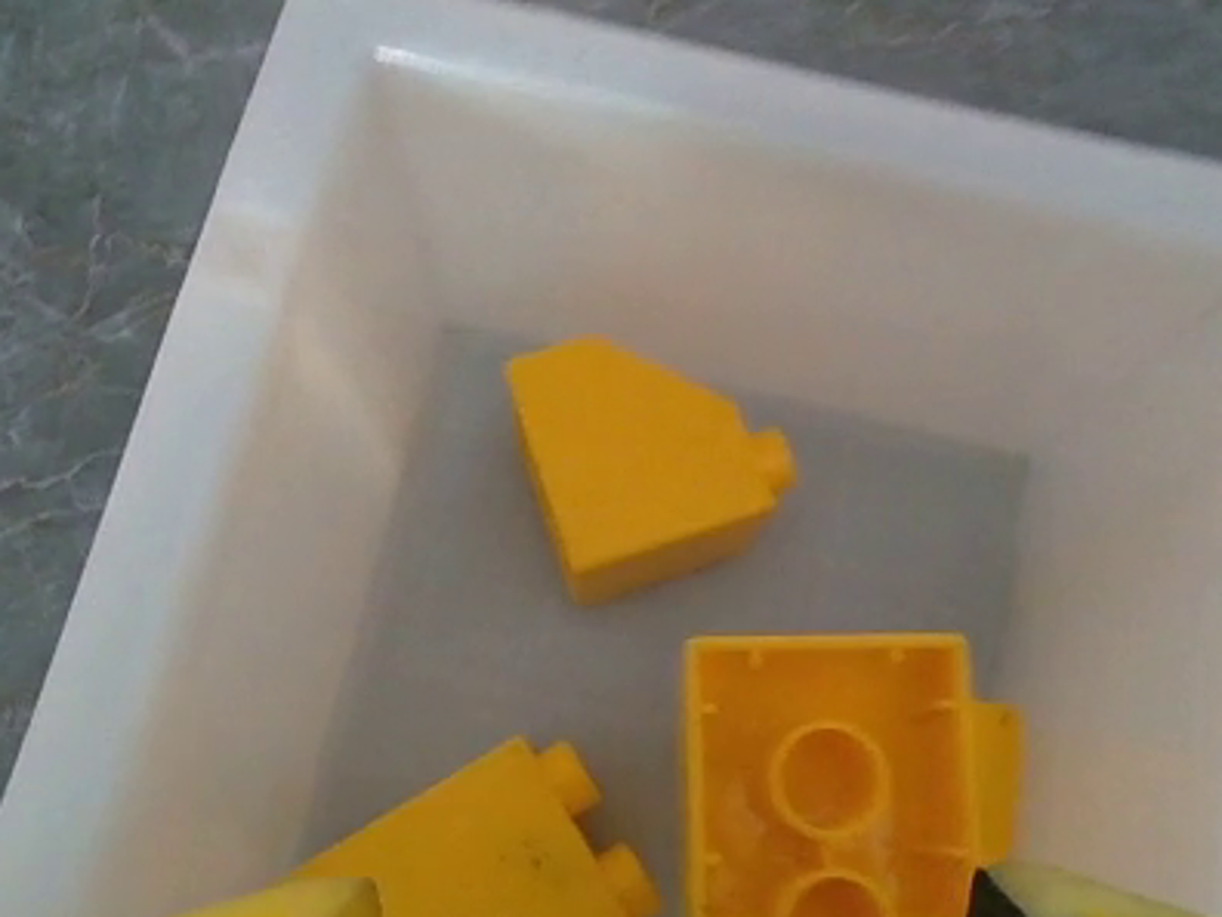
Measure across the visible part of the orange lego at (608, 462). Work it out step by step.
Actual size ≈ 3.0 cm
Edges: (534, 487), (742, 418)
Size in pixels = √((742 − 534)² + (487 − 418)²) = 219 px
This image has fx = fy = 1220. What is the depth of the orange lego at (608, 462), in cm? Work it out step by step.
Depth = focal length × actual size / size in pixels = 1220 × 3.0 / 219 = 16.7 cm
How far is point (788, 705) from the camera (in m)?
0.141
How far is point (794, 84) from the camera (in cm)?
13.0
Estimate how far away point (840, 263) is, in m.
0.148
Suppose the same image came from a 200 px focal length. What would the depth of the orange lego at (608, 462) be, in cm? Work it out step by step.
Depth = focal length × actual size / size in pixels = 200 × 3.0 / 219 = 2.7 cm
